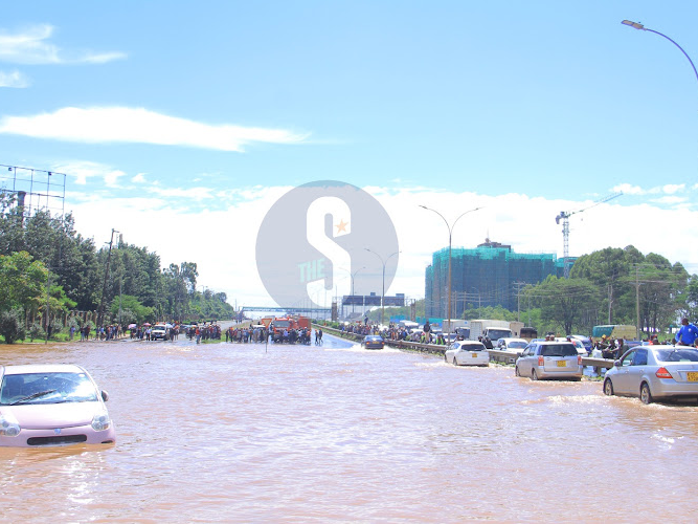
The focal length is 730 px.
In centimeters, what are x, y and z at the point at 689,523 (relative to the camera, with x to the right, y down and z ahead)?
(357, 274, 760)

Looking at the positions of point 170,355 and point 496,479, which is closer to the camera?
point 496,479

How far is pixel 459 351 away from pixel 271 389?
16996 millimetres

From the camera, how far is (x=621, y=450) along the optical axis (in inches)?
470

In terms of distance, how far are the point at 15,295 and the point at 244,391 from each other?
146 feet

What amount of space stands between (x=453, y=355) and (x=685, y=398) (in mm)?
21704

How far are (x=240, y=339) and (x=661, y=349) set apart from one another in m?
59.7

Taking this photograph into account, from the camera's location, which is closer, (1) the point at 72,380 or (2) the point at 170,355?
(1) the point at 72,380

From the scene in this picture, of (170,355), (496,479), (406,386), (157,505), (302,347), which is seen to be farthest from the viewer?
(302,347)

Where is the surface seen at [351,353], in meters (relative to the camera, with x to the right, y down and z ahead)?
(0.16, 6.79, 53.84)

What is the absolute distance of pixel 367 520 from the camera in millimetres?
7729

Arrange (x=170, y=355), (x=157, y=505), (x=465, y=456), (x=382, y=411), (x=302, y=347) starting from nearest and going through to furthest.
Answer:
(x=157, y=505)
(x=465, y=456)
(x=382, y=411)
(x=170, y=355)
(x=302, y=347)

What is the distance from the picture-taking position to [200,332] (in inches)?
2786

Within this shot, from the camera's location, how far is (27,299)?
6108 cm

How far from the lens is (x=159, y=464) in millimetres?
10647

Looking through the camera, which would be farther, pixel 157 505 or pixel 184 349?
pixel 184 349

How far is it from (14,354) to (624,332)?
48857 mm

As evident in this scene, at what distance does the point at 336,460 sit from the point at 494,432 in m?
4.28

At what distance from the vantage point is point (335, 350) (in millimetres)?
59537

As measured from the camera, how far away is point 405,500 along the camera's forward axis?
8567mm

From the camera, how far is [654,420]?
50.3ft

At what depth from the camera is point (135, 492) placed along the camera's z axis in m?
8.88

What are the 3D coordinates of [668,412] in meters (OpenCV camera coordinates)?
(7.30, 3.44, 16.57)
